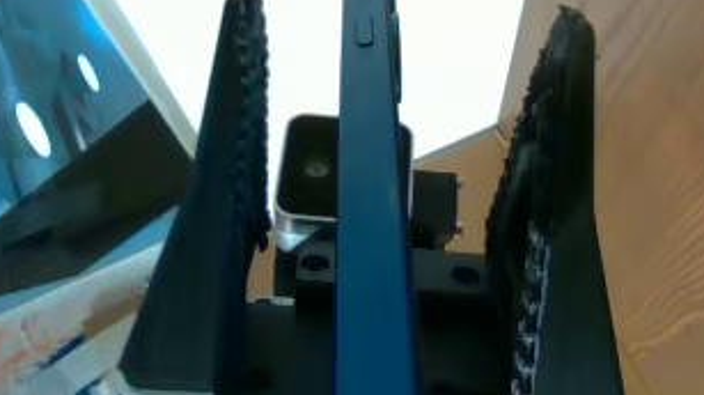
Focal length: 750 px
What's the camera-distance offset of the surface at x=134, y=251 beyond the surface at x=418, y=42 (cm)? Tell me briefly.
19.0cm more distance.
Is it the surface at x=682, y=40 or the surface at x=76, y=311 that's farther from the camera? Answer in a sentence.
The surface at x=76, y=311 is the more distant one.
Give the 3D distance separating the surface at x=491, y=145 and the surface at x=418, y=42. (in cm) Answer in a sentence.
My estimate is 29.0cm.
